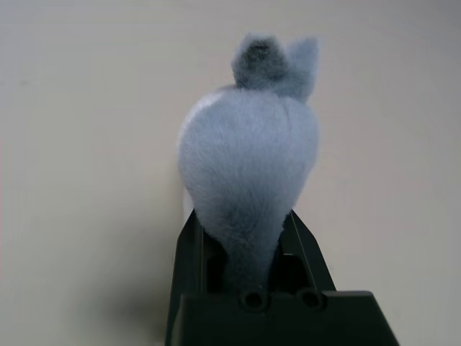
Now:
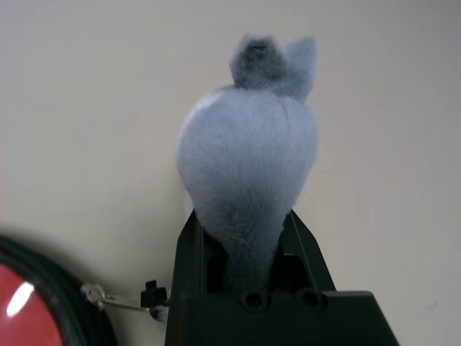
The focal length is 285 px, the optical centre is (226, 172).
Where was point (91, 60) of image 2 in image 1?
[69, 107]
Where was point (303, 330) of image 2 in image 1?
on the gripper
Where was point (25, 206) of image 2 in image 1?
out of view
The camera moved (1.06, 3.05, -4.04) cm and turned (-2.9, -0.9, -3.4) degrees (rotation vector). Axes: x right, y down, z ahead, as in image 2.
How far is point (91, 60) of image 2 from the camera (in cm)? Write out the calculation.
In image 1: (69, 107)
Lens distortion: small
With the camera's turn undone = (69, 107) rotated by (2.9, 0.9, 3.4) degrees = (77, 83)
Parallax in y = 83 − 60 = 23 px
Pixels from centre = 83 − 172 = -89 px
Depth = (focal length × move down − pixels from centre × move ahead) ÷ parallax = (285 × 3.05 − (-89) × (-4.04)) ÷ 23 = (869.25 − 359.56) ÷ 23 = 509.69 ÷ 23 = 22.2 cm
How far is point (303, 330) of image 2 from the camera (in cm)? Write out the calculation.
In image 1: it moves with the camera, so can't triangulate
Depth by eye ≈ 5.8 cm
